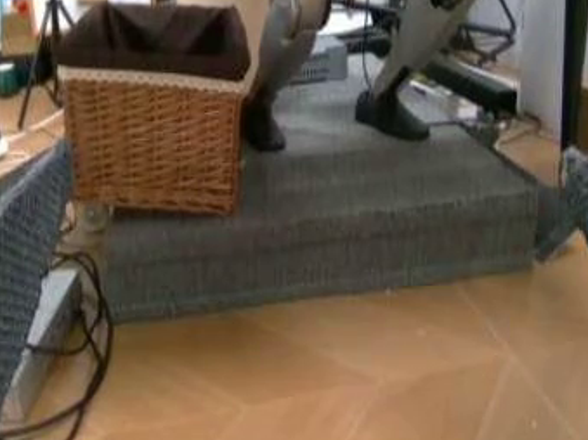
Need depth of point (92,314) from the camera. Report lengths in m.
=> Somewhere near 0.981 m.
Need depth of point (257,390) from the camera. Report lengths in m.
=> Somewhere near 0.838 m.
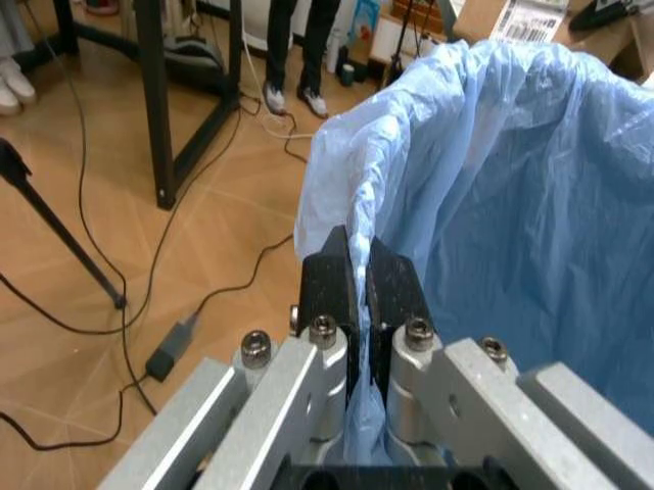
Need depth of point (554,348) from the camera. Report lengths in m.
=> Somewhere near 0.205 m.
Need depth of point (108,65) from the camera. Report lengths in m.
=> Somewhere near 1.765 m.
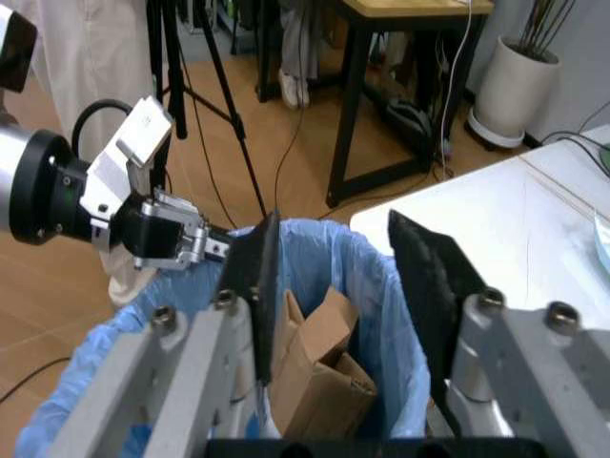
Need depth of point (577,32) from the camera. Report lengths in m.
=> Somewhere near 2.001 m.
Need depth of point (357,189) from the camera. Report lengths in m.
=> Somewhere near 1.680 m.
